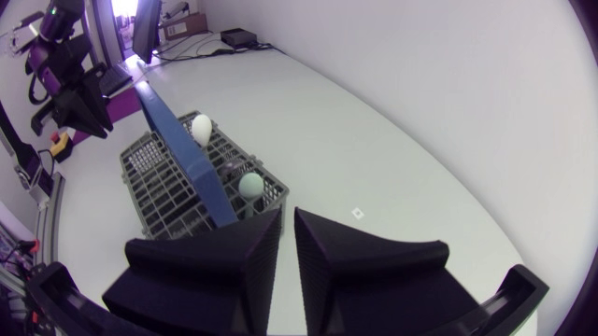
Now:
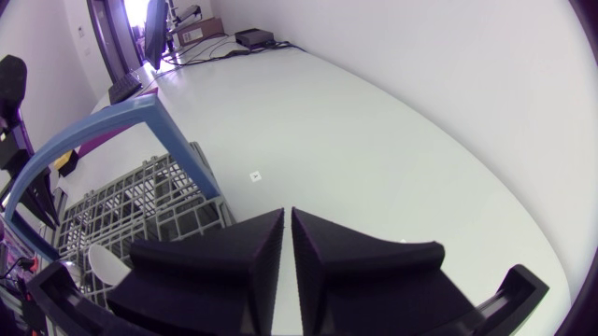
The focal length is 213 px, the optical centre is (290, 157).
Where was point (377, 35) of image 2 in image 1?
[349, 46]
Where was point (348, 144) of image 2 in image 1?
[316, 136]
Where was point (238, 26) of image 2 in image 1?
[223, 24]
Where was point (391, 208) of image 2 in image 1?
[348, 186]
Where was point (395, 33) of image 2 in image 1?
[364, 45]
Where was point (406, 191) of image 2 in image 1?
[362, 174]
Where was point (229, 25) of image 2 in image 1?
[213, 22]
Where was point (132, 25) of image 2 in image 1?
[116, 15]
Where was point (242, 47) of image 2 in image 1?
[227, 46]
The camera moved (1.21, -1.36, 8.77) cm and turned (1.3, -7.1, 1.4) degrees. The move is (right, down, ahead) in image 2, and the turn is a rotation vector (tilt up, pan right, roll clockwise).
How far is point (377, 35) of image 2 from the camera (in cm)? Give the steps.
Same point in image 1: (349, 46)
Lens distortion: too large to triangulate
Depth ≈ 42.1 cm
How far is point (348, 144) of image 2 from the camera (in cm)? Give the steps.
Same point in image 1: (316, 136)
Lens distortion: small
Without the rotation = (316, 136) rotated by (-1.3, 7.1, -1.4) degrees = (343, 139)
Parallax in x = 343 - 348 = -5 px, too small to triangulate
Depth ≈ 35.4 cm
